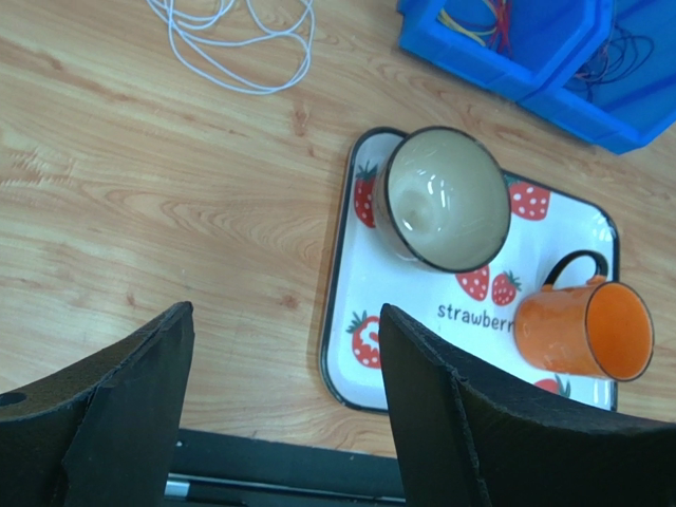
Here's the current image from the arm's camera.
If the gripper slid straight sideways into the orange mug, which side of the orange mug, as the camera sees it, would not take the hit, left or right?
1. left 2. right

2

If this photo were flipped top-to-bottom, on which side would the strawberry-print tray at (x=462, y=303) appear, left or right?
1. left 2. right

2

Where would you grab the orange mug, its left or right side, to pull it out toward the nearest side edge of the image?
1. right 2. left

1

